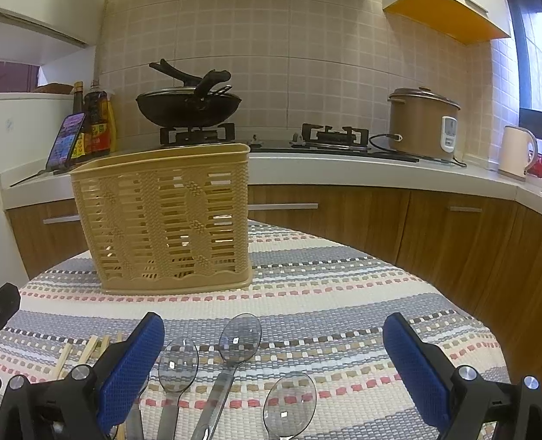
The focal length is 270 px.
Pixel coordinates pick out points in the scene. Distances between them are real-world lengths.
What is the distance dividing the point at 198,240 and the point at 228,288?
6.4cm

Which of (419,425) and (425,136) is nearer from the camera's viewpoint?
(419,425)

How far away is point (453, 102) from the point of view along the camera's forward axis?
2.271 feet

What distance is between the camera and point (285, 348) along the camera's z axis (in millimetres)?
203

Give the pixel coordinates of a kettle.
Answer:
(516, 152)

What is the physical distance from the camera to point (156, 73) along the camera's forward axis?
0.872 meters

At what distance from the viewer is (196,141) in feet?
2.256

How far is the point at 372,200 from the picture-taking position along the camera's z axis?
21.15 inches

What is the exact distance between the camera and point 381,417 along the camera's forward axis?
0.443 feet

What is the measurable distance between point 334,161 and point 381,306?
30.6cm

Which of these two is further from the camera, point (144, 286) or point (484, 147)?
point (484, 147)

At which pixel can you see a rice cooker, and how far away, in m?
[422,124], 0.737 m

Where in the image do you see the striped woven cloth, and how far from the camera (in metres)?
(342,291), 0.274 metres

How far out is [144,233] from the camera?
239 millimetres

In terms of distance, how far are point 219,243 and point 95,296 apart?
0.547 ft

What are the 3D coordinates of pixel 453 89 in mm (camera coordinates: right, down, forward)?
(910, -689, 1002)

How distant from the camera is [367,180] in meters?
0.503

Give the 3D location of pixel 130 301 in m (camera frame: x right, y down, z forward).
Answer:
(-0.153, 0.085, 0.251)

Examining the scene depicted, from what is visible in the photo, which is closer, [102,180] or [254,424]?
[254,424]

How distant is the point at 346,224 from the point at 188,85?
1.908 feet
